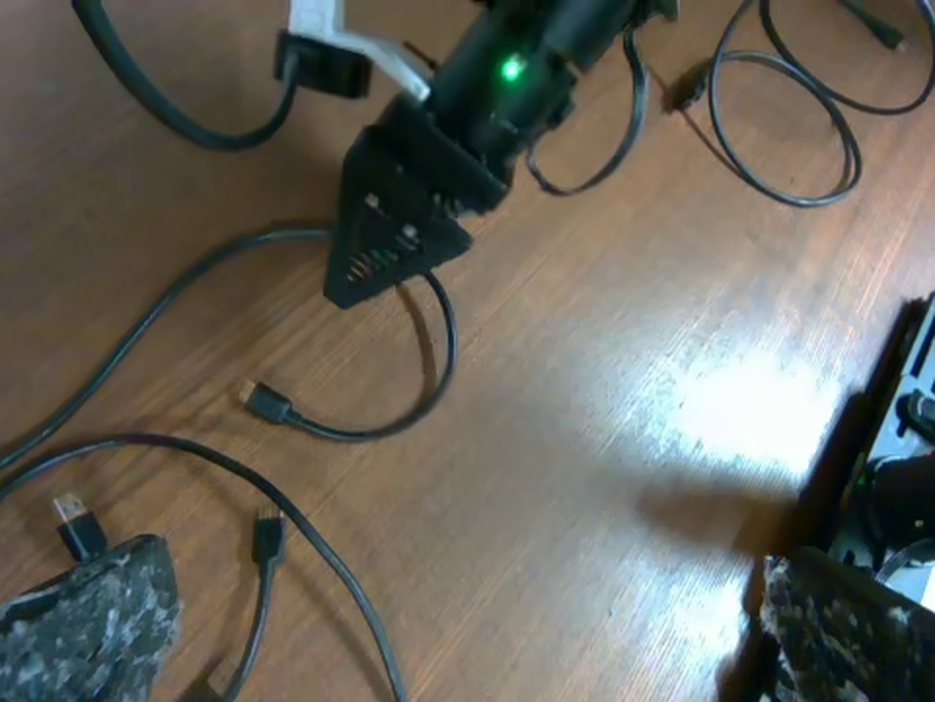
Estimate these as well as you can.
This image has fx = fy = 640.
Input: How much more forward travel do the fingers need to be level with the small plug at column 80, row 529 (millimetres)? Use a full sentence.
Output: To be level with the small plug at column 80, row 529, the gripper must still advance 155mm.
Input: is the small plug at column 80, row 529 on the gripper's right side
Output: No
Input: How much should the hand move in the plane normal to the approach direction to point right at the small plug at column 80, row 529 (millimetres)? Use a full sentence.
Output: To center the small plug at column 80, row 529 on the tool axis, the gripper moves 191mm to the left and 131mm down.
